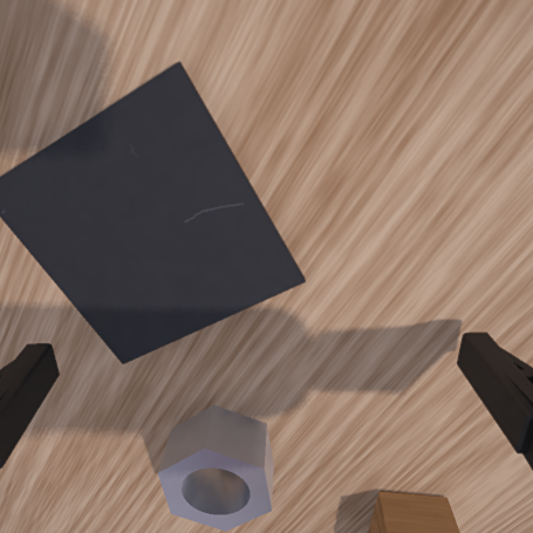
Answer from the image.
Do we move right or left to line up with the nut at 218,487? left
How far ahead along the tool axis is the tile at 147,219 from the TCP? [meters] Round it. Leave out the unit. 0.01
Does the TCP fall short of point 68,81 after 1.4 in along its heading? No.
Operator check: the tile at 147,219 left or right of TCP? left
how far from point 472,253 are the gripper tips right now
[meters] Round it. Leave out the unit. 0.06
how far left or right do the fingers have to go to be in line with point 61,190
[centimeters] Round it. left 5
